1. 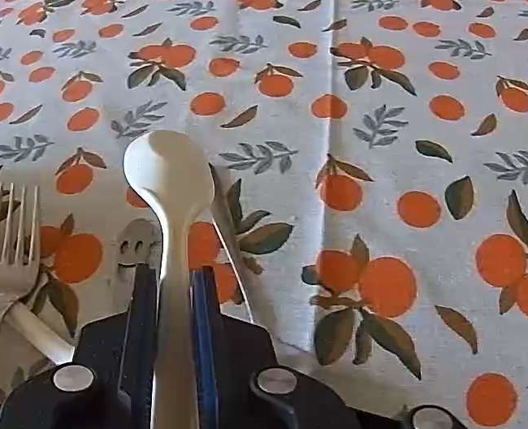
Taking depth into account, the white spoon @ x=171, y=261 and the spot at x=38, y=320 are 4.0 in apart.
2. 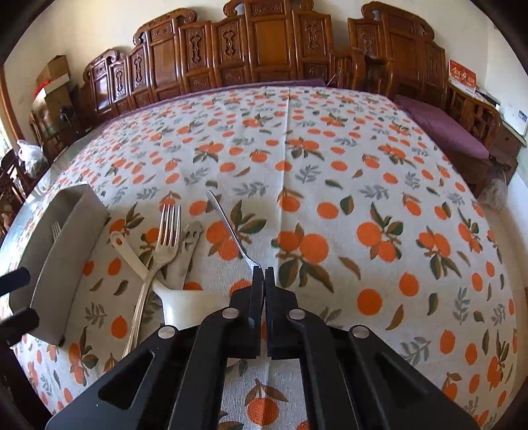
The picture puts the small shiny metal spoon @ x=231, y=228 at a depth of 7.3 in.
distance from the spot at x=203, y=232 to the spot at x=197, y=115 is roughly 13.5 in
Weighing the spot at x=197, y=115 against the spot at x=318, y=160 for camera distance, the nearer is the spot at x=318, y=160.
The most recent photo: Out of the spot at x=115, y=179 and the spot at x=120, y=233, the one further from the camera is the spot at x=115, y=179.
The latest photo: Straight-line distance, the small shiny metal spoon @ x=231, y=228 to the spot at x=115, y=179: 10.0 in.
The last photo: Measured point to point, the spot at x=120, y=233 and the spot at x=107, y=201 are 3.7 in apart.
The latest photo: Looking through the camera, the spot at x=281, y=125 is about 12.3 in away.
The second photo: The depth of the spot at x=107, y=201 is 9.5 in.
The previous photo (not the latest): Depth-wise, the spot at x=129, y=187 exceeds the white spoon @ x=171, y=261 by 4.5 in.
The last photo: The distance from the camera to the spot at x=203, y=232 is 7.3 in.
